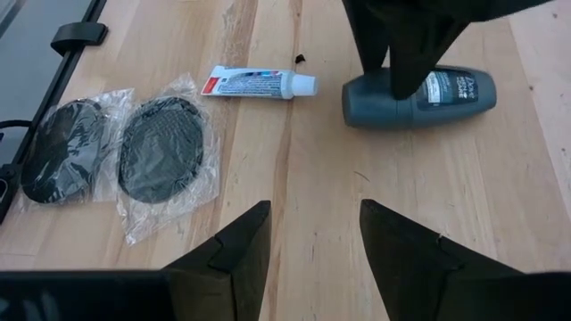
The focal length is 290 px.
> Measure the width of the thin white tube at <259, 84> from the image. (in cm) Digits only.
2.5
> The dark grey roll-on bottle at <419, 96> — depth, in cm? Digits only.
19.7
